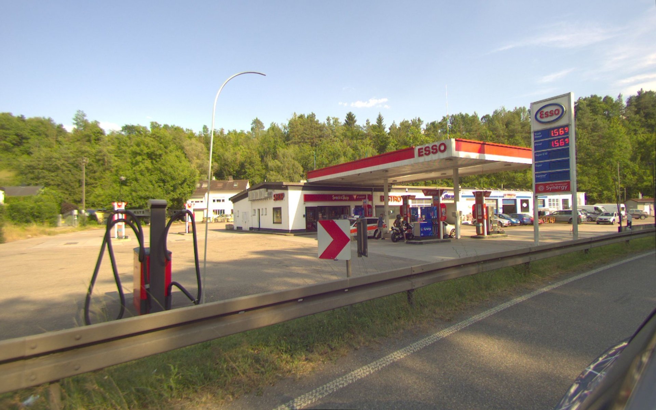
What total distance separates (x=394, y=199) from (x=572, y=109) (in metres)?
20.9

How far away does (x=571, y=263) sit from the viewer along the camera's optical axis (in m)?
8.21

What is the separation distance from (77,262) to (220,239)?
1229cm

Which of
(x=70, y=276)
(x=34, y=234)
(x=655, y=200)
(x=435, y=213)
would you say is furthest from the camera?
(x=655, y=200)

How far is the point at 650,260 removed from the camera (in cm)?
909

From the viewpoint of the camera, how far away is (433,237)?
810 inches

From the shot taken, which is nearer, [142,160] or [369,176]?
[369,176]

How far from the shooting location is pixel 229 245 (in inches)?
805

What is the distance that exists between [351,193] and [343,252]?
54.5ft

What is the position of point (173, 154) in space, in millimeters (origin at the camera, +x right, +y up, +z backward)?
(-29188, 8590, -65812)

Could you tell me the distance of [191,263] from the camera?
13270 mm

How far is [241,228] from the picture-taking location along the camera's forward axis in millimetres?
39873

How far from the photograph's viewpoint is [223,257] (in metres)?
15.1

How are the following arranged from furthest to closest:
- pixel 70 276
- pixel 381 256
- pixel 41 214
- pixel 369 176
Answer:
pixel 41 214
pixel 369 176
pixel 381 256
pixel 70 276

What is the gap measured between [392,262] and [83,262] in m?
12.8

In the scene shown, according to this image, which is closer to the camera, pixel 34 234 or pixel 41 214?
pixel 34 234

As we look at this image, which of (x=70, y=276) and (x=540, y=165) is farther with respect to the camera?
(x=540, y=165)

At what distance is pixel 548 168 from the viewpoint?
16.2 m

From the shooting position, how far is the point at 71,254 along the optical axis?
1765 centimetres

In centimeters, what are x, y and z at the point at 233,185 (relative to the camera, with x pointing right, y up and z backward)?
(-2063, 351, -7732)

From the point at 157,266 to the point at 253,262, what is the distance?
3541 millimetres

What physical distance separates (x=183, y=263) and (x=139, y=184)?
49.5m

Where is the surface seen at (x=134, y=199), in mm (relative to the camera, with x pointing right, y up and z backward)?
(-30913, 328, -55409)
